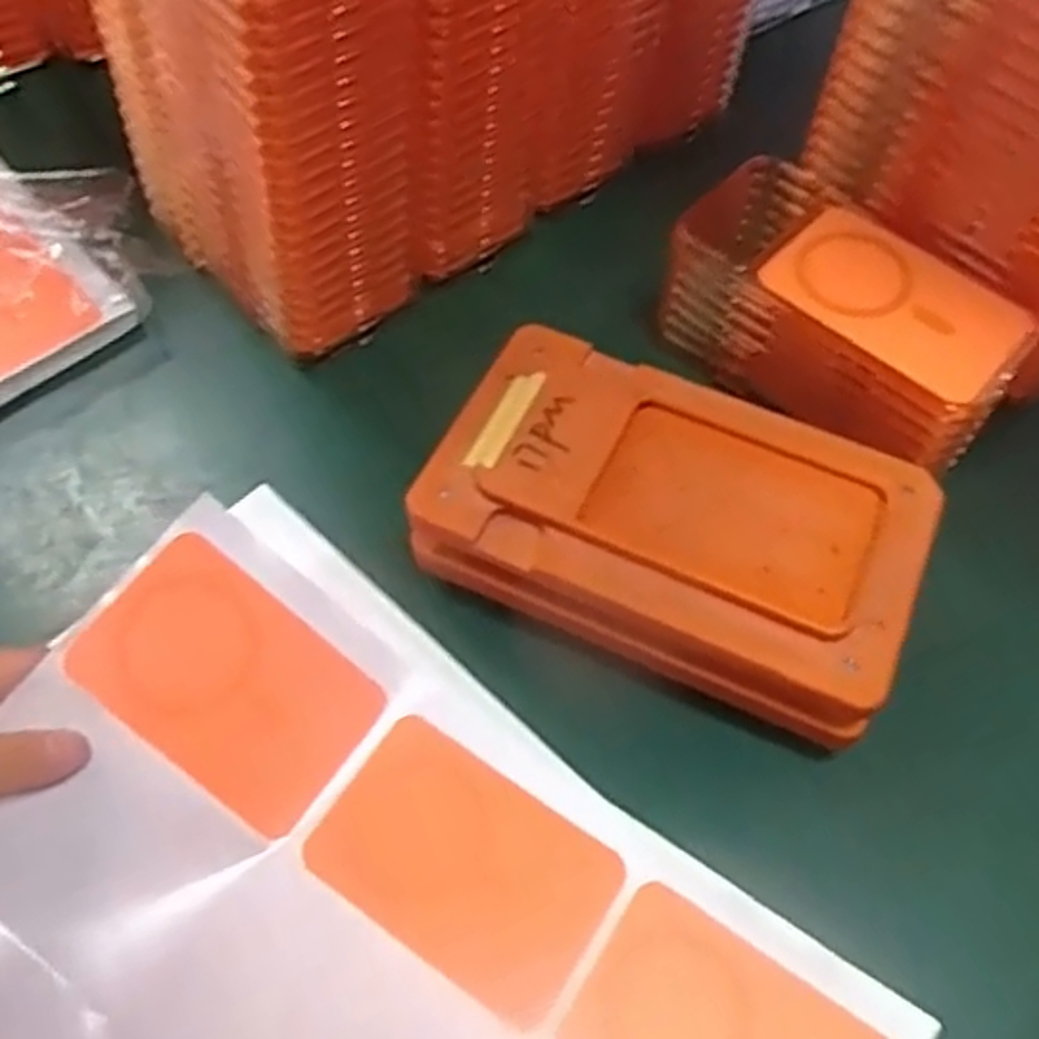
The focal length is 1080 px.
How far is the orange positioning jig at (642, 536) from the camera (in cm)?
46.0
